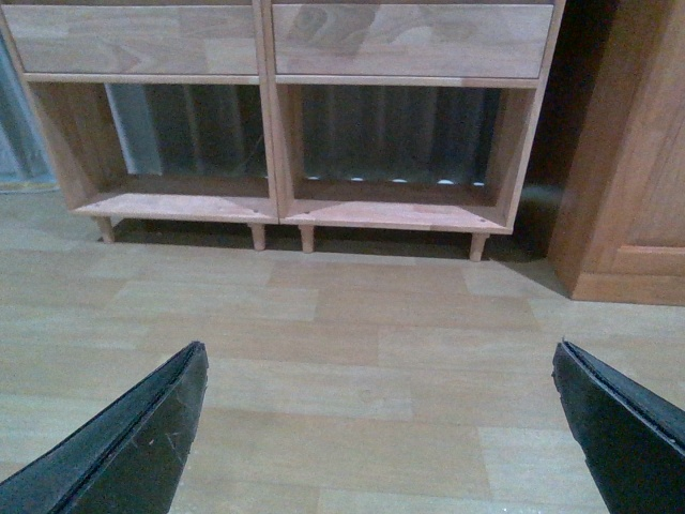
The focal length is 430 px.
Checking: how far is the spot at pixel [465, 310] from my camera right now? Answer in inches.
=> ~37.8 inches.
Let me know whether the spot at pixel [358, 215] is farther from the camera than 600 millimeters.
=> Yep.
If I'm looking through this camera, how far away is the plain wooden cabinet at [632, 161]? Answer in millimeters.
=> ~825 millimeters.
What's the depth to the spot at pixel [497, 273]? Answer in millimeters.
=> ~1080 millimeters.
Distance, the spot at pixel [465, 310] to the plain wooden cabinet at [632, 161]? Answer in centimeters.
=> ~44.2 centimeters.
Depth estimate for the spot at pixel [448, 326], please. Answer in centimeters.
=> ~91.7 centimeters.
